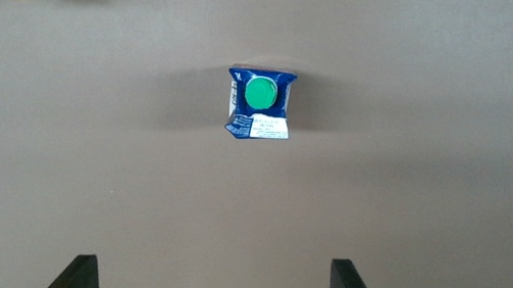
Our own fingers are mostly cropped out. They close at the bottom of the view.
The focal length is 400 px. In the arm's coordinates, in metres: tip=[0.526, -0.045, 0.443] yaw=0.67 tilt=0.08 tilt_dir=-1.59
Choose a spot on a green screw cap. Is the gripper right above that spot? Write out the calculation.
Green screw cap: at (260, 88)
Where the gripper would land: (248, 127)
Error right in the picture ~ 0.020 m
Error up in the picture ~ 0.068 m
Picture right, in the arm's axes = (cos(yaw), sin(yaw)) = (cos(0.67), sin(0.67)) = (0.784, 0.621)
Picture up, in the arm's axes = (-sin(yaw), cos(yaw)) = (-0.621, 0.784)
Move = error right * picture right + error up * picture up = 0.020 * (0.784, 0.621) + 0.068 * (-0.621, 0.784) = (-0.027, 0.066) m
New position = tip + move = (0.526, -0.045) + (-0.027, 0.066) = (0.499, 0.021) m
Length of the move = sqrt((-0.027)**2 + 0.066**2) = 0.071 m
Lined up (within 0.02 m)? 0.071 >= 0.02, so no
